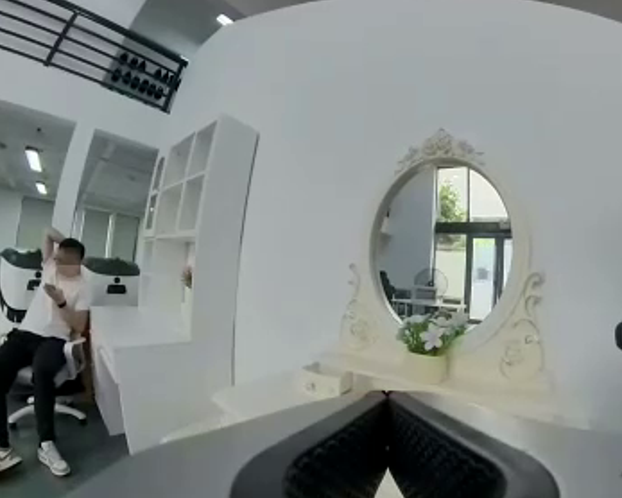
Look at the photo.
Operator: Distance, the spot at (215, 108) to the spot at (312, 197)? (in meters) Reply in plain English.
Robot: Straight line: 1.57 metres.
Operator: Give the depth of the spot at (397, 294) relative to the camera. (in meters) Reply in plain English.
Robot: Maybe 0.86 metres.
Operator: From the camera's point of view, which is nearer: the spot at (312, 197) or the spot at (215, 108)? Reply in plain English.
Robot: The closer one is the spot at (312, 197).
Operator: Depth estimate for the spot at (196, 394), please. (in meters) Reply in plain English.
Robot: That's 1.33 metres.
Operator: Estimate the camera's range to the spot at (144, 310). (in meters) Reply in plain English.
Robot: Approximately 1.93 metres.
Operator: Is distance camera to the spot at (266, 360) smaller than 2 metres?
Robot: yes
